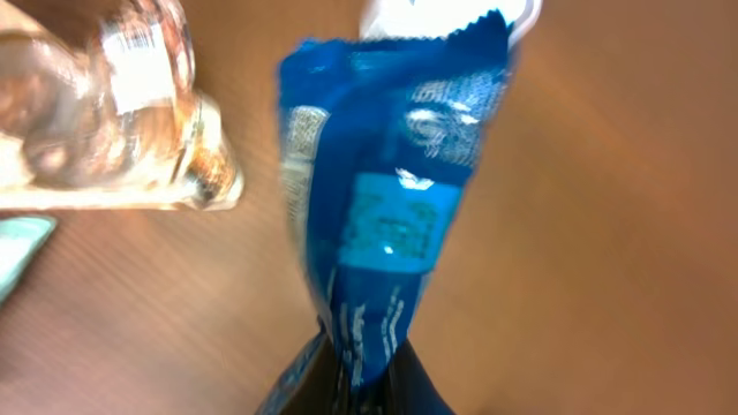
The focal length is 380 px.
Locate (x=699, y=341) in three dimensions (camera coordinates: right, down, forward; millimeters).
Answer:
(340, 139, 377)

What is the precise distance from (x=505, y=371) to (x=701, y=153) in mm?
334

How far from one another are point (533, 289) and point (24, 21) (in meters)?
0.434

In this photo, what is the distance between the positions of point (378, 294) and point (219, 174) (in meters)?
0.239

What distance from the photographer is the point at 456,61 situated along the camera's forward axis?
0.074 meters

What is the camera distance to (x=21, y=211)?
0.256 m

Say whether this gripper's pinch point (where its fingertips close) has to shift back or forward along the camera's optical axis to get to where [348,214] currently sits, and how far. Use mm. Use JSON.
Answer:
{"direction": "back", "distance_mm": 26}

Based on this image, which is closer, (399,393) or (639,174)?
(399,393)

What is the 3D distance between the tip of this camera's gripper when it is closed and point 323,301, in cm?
2.8

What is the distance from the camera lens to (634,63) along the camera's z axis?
0.406 m

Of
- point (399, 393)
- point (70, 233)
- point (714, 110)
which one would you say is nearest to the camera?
point (399, 393)

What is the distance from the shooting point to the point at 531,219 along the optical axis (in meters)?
0.350

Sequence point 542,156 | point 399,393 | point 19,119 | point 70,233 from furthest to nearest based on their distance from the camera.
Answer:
point 542,156, point 70,233, point 19,119, point 399,393

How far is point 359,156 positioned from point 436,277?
0.268m

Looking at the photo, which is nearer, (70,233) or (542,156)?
(70,233)

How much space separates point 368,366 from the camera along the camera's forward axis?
0.228 feet

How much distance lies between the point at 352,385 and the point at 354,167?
40 mm

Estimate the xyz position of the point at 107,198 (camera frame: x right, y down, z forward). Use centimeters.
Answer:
(-18.4, -0.5, 26.5)

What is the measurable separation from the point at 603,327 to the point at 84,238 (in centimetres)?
44.6

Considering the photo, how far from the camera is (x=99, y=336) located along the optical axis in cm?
25.8

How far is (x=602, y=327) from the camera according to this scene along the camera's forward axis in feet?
1.157

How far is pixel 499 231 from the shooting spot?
0.341m

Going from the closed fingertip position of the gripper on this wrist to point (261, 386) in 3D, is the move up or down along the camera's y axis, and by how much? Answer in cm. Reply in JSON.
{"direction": "down", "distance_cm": 10.0}

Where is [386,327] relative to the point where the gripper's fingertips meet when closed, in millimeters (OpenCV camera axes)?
(4, -12, -24)

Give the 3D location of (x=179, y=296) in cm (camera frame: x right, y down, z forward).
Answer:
(-13.6, 6.7, 27.3)

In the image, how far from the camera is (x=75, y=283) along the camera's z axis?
25.9 centimetres

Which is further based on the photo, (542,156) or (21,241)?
(542,156)
